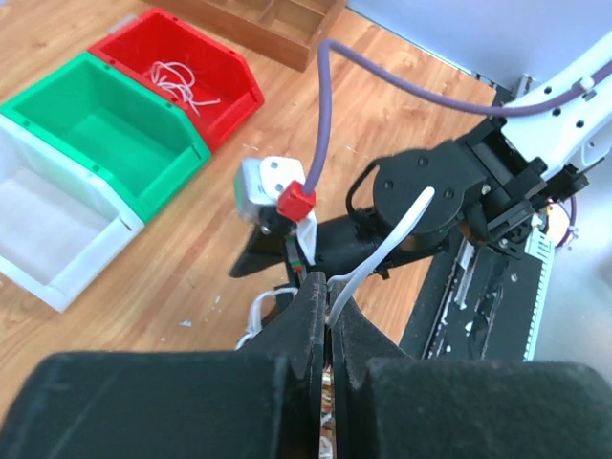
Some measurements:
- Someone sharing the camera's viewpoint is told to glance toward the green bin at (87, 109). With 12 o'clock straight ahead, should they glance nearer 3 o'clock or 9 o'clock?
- 9 o'clock
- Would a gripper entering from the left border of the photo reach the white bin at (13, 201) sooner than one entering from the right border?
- yes
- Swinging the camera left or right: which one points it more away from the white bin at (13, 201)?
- right
